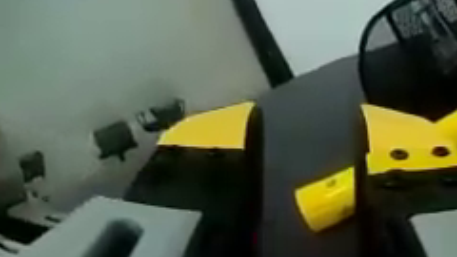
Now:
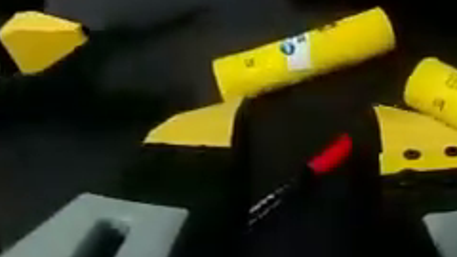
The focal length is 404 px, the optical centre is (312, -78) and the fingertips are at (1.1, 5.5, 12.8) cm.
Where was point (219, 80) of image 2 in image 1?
[302, 207]
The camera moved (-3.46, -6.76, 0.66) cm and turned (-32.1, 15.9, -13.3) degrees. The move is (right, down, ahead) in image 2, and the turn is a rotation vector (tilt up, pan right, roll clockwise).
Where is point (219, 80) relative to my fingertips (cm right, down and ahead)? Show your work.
Match in image 1: (302, 207)
Lens distortion: too large to triangulate
Estimated depth ≈ 22.6 cm
Right of the camera ≈ -5.6 cm
Down from the camera ≈ 9.6 cm
Offset = (right, down, depth) - fingertips = (-5.6, 9.6, 22.6) - (1.1, 5.5, 12.8) = (-6.7, 4.1, 9.8) cm
If I closed now, would that point be between the fingertips? no
